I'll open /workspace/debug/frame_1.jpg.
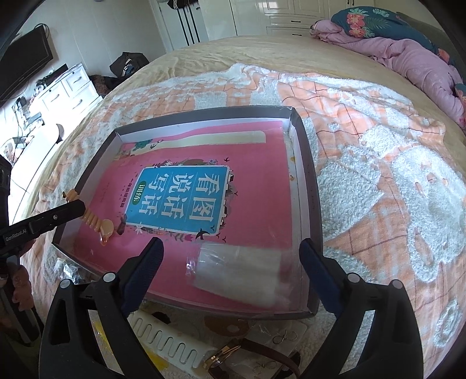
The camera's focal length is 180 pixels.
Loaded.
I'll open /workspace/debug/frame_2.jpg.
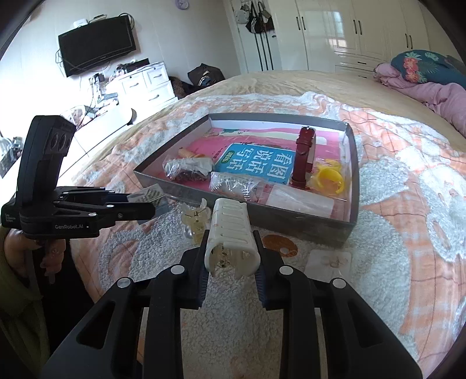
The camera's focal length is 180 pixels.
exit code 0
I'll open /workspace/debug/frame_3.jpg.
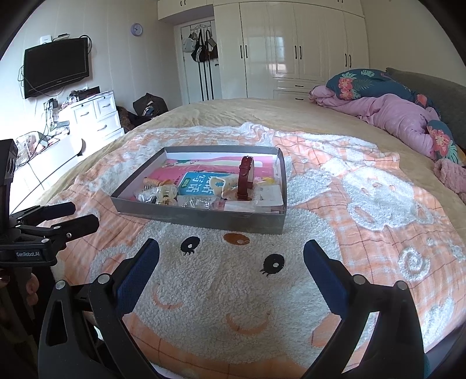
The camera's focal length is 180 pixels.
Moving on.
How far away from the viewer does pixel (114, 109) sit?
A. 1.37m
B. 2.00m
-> A
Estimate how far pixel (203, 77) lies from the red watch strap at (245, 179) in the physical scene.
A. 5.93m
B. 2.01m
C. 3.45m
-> C
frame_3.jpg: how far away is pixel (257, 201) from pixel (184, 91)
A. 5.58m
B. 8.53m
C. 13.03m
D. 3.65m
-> D
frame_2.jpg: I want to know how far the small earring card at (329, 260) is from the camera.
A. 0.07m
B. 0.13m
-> B
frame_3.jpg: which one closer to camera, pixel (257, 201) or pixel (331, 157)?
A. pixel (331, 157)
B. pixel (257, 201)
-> B
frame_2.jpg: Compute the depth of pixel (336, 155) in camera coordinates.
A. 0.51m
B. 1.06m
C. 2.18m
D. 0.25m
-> D
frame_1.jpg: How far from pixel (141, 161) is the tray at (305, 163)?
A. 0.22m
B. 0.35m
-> A
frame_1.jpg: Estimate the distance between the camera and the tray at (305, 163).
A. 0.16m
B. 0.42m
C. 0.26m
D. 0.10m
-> A
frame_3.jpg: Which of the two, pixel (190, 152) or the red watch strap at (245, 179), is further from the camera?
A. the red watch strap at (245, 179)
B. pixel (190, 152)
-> B
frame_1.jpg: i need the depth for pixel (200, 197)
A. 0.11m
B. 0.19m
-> B
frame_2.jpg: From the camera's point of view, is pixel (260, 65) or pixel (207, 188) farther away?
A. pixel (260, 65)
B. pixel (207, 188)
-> A
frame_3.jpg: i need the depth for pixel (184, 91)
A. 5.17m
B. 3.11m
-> B
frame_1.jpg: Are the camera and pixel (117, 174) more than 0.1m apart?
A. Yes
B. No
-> A
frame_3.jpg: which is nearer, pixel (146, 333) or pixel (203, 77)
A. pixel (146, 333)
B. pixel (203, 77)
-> A
